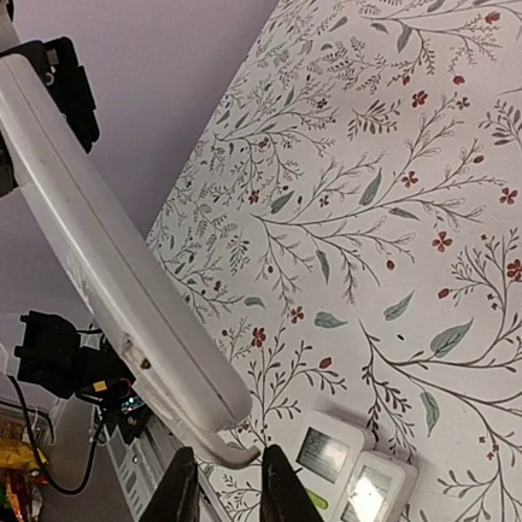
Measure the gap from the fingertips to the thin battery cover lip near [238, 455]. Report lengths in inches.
0.3 in from the fingertips.
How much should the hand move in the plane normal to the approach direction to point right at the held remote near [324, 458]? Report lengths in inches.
Go 2.5 in to the right and 5.2 in down.
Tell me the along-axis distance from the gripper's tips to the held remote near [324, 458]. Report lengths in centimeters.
9.4 cm from the fingertips.
